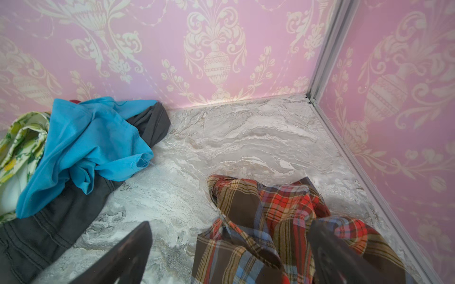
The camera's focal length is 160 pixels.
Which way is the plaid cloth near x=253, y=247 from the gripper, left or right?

Right, no doubt.

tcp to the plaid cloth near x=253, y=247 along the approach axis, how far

3.9 cm from the fingertips.

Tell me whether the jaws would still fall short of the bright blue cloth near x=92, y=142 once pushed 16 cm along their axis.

Yes.

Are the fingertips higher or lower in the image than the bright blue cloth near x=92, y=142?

In the image, the fingertips appear lower than the bright blue cloth near x=92, y=142.

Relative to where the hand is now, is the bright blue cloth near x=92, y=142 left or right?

It's left for the bright blue cloth near x=92, y=142.

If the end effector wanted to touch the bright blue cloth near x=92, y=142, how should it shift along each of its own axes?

You'd move 25.8 cm left, 5.8 cm down and 21.2 cm forward.

